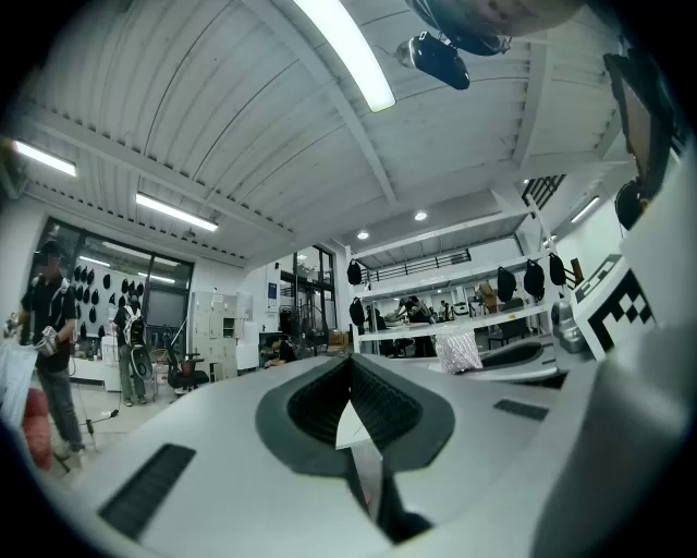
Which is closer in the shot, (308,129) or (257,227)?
(308,129)

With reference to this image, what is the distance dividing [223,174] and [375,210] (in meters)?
2.09

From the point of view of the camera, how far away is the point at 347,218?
253.8 centimetres

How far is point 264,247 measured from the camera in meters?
3.32

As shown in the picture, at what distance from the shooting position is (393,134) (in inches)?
51.95

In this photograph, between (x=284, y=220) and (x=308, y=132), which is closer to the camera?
(x=308, y=132)

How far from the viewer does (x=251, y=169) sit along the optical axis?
5.040 ft

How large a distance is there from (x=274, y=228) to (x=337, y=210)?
1.10 m

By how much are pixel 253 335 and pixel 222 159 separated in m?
3.36

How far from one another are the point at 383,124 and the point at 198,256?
3.96m

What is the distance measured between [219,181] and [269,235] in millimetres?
1424

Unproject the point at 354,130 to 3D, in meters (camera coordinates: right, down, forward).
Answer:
(0.072, -1.274, 1.166)

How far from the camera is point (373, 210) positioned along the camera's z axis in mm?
2367

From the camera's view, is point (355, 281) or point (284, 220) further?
point (284, 220)

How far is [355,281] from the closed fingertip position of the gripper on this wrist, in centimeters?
154.3

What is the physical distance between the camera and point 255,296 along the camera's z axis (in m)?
3.77

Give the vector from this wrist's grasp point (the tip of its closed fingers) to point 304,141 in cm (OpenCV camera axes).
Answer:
(-42.5, -138.8, 123.2)

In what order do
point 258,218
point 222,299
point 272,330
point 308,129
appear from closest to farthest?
point 308,129
point 258,218
point 222,299
point 272,330

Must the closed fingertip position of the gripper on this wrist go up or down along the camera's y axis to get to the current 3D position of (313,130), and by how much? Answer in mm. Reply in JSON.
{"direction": "up", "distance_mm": 1429}

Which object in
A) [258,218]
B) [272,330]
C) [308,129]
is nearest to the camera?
[308,129]

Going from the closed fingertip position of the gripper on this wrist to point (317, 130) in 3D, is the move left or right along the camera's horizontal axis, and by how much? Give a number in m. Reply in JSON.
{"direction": "left", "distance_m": 0.281}

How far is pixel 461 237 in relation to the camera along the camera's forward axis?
58.56 inches

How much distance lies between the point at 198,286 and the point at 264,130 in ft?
10.27

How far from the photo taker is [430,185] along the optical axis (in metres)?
1.99

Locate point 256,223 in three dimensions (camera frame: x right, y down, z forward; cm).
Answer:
(-138.3, -78.4, 228.4)

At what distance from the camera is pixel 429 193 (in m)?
2.02

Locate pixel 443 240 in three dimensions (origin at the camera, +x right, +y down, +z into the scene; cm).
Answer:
(102.2, -36.2, 155.3)
